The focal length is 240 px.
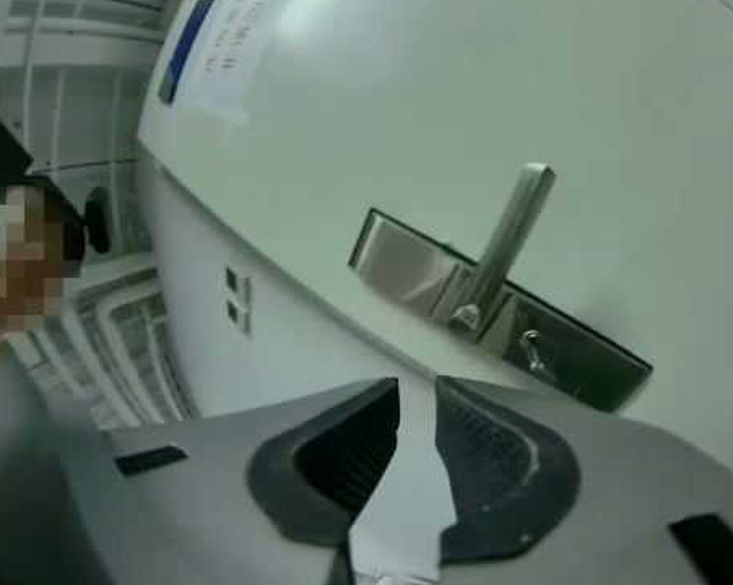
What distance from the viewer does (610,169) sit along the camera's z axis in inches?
4.94

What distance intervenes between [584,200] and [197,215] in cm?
82.9

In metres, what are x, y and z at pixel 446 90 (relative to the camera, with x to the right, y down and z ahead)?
(0.065, -0.181, 0.168)

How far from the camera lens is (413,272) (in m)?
0.24

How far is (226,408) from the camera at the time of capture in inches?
45.94

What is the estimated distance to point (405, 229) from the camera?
0.23 meters

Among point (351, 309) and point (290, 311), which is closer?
point (351, 309)

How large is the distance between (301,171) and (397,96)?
138 millimetres

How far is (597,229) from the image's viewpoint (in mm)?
148

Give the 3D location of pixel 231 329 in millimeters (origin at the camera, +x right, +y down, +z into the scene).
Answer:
(-414, 117, 737)

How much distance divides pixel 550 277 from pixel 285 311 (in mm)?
504

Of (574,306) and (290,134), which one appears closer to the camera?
(574,306)

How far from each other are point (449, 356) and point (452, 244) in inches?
4.76

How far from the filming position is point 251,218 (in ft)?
1.10

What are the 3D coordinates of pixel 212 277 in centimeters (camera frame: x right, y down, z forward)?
(-45.4, -3.5, 68.7)

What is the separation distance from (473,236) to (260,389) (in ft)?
2.76

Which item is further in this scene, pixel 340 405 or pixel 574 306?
pixel 574 306

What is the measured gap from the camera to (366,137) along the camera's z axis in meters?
0.22

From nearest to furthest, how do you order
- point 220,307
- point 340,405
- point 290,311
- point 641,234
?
1. point 340,405
2. point 641,234
3. point 290,311
4. point 220,307

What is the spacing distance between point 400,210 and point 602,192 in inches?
7.35

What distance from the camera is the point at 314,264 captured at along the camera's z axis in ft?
0.99

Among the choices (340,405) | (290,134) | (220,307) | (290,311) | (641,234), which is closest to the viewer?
(340,405)

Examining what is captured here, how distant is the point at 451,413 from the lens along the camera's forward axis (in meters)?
0.09
